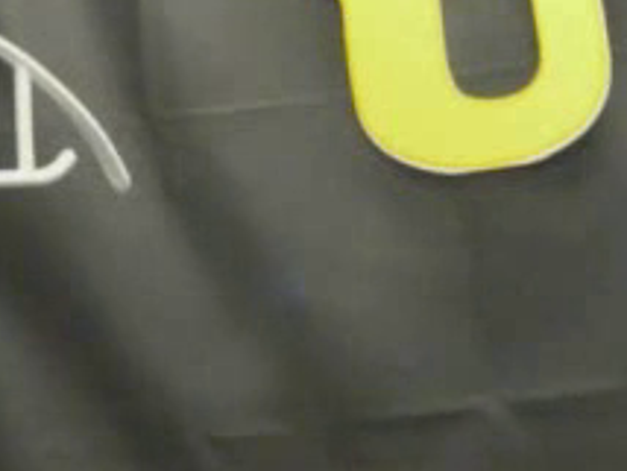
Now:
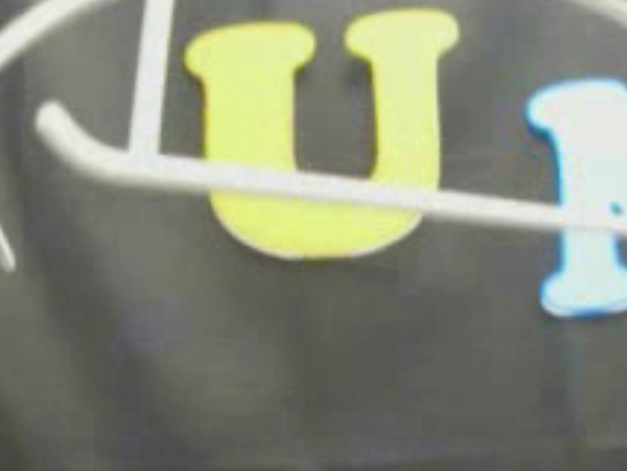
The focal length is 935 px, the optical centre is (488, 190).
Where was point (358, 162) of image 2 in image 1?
[520, 63]
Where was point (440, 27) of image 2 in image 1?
out of view
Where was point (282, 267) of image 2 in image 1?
[447, 185]
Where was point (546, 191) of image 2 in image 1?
out of view
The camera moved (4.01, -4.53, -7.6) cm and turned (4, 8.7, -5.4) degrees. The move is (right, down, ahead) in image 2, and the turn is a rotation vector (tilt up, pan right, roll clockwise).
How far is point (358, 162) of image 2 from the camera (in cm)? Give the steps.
In image 1: (520, 63)
Lens distortion: too large to triangulate
Depth by eye: about 104.1 cm
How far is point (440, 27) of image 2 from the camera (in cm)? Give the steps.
In image 1: out of view, so can't triangulate
Depth by eye: about 105.0 cm
